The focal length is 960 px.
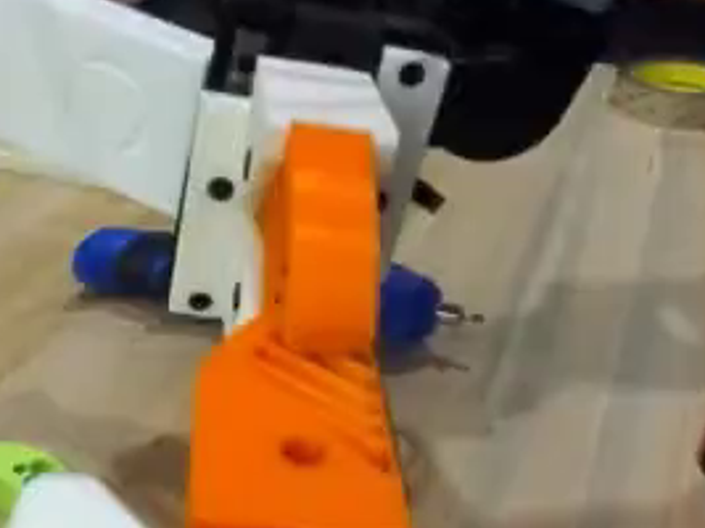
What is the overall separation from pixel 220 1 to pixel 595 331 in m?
0.328

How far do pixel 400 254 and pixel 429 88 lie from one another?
1.097 feet

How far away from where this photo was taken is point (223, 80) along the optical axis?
0.909ft

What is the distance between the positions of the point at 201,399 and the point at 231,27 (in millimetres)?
132

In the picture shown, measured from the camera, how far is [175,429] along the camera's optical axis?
17.47 inches

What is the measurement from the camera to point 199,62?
0.953 feet

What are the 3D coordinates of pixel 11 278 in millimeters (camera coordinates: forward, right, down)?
(559, -203, 8)

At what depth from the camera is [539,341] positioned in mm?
525

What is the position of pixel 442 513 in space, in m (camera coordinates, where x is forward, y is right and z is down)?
(0.403, 0.038, 0.105)

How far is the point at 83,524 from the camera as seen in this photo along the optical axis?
0.156 m

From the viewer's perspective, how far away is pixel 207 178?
27.9 cm

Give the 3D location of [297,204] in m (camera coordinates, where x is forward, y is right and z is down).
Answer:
(0.205, -0.012, -0.012)

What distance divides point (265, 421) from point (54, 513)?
0.043 metres

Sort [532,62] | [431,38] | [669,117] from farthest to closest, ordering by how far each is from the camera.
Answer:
[669,117] → [532,62] → [431,38]

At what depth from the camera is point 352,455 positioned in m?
0.174

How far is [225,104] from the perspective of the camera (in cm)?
27.0

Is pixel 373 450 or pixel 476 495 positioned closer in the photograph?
pixel 373 450

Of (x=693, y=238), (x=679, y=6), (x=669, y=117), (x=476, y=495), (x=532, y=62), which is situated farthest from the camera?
(x=679, y=6)

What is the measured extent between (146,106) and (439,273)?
313mm

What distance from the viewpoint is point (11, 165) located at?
70.2cm

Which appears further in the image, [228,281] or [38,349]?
[38,349]

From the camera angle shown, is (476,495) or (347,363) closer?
(347,363)

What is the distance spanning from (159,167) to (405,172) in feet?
0.260
